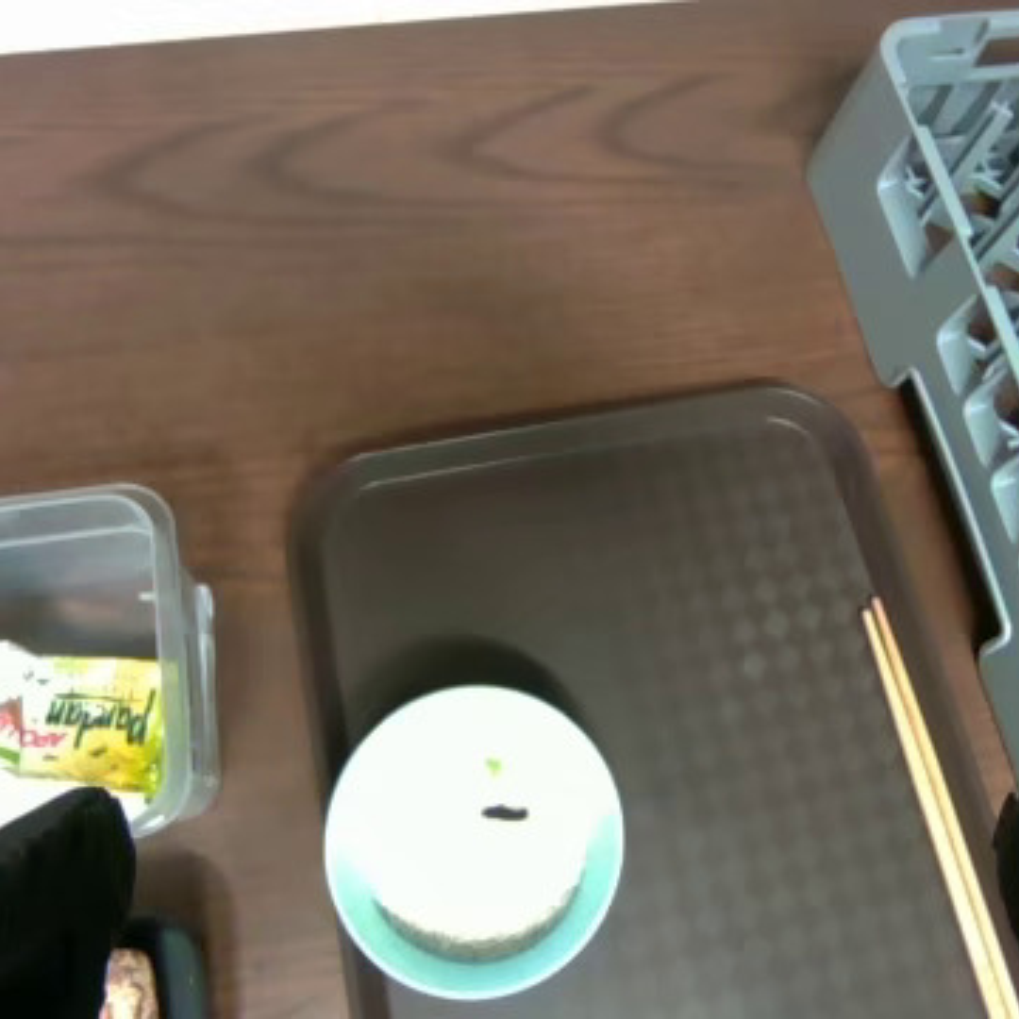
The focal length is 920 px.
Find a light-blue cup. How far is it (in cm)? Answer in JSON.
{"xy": [584, 910], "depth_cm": 38.0}
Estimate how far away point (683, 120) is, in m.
0.57
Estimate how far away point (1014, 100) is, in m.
0.54
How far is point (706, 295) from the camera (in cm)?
52.7
